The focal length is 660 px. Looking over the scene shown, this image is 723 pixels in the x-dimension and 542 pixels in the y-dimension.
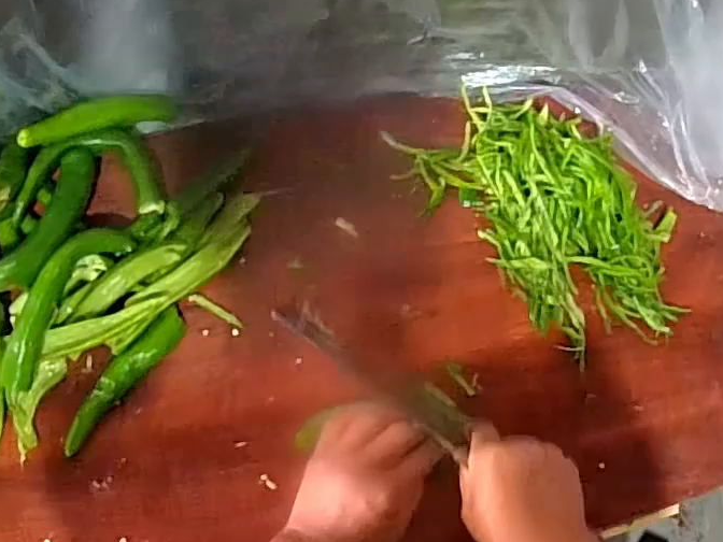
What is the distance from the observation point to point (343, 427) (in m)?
0.455

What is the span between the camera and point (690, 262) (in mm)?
554

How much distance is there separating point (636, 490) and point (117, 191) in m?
0.488

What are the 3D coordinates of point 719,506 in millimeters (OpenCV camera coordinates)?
(766, 470, 1190)

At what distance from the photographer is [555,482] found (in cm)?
37.4

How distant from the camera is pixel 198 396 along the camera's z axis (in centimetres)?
47.0

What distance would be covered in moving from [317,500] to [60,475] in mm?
196

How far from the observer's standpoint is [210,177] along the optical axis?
20.24 inches

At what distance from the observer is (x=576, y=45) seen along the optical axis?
449 millimetres

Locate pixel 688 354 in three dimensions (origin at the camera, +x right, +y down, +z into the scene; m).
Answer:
(0.284, 0.064, 0.524)

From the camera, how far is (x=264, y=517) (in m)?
0.457

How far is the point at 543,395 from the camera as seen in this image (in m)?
0.501

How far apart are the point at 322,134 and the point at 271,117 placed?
44 millimetres

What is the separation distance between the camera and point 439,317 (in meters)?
0.510

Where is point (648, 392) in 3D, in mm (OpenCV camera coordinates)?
(241, 95, 512)
